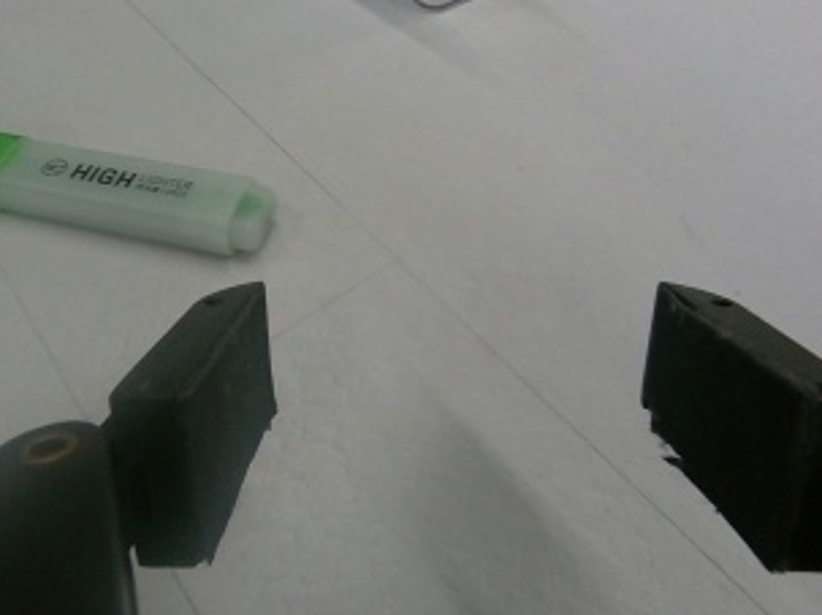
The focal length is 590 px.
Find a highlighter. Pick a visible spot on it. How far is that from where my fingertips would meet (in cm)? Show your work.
Where the fingertips would meet: at (452, 323), depth ≈ 11.2 cm
Highlighter: at (188, 207), depth ≈ 16.5 cm
Ahead = object depth - fingertip depth = 16.5 - 11.2 = 5.3 cm
Right of the fingertips ≈ -7.0 cm
Down from the fingertips ≈ -3.0 cm
Straight-line distance = √(ahead² + right² + down²) = √(5.3² + (-7.0)² + (-3.0)²) = 9.3 cm
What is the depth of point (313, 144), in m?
0.205
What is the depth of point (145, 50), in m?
0.232
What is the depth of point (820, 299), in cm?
18.1
